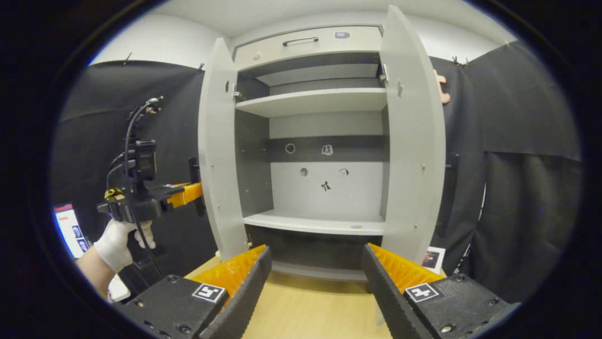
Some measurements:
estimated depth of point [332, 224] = 23.0 inches.
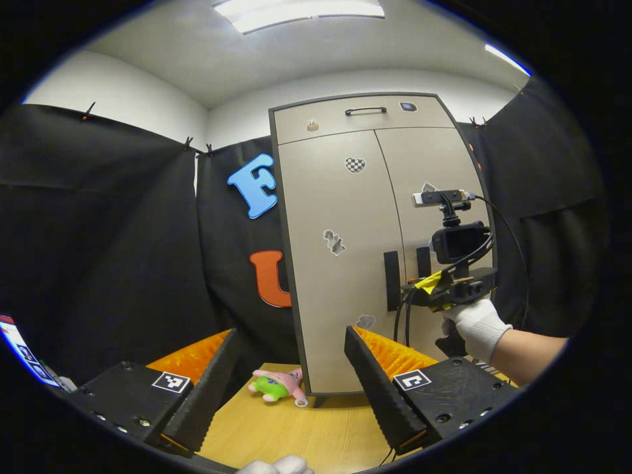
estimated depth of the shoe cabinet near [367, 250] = 17.8 inches.
